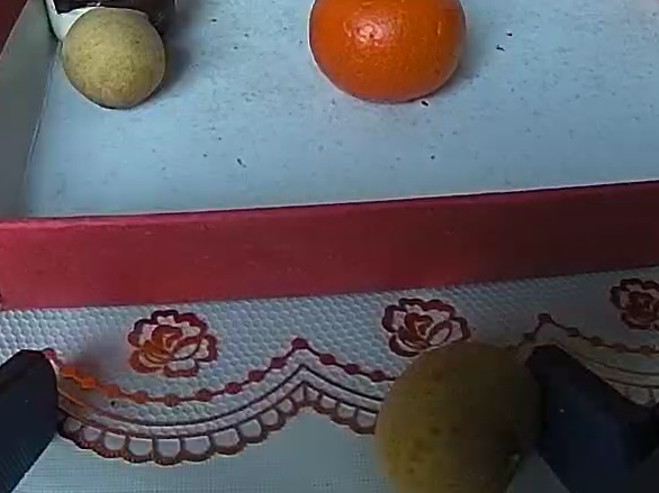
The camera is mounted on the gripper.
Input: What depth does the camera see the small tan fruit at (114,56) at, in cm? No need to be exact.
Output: 22 cm.
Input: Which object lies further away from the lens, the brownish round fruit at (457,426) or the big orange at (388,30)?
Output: The big orange.
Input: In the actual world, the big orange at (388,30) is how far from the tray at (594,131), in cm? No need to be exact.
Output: 7 cm.
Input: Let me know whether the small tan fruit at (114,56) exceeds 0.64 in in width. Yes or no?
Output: Yes.
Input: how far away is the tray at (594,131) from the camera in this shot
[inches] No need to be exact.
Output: 9 in.
